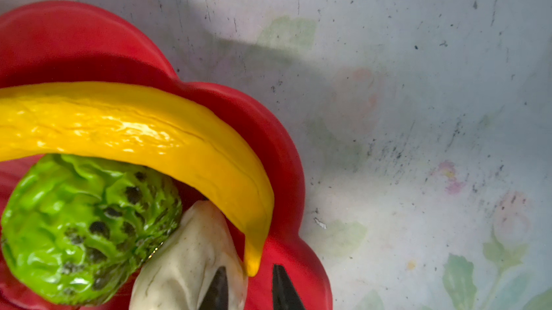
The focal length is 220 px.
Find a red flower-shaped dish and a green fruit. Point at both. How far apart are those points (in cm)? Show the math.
Red flower-shaped dish: pixel (64, 34), depth ≈ 9.4 cm
Green fruit: pixel (87, 234), depth ≈ 8.4 cm
Gap across the image ≈ 7.8 cm
Depth gap = 9.4 - 8.4 = 1.0 cm
Straight-line distance = √(gap across the image² + depth gap²) = √(7.8² + 1.0²) = 7.9 cm
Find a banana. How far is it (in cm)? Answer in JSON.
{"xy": [98, 126], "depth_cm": 8.0}
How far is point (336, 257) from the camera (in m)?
0.170
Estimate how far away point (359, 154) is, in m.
0.162
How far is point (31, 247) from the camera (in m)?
0.082
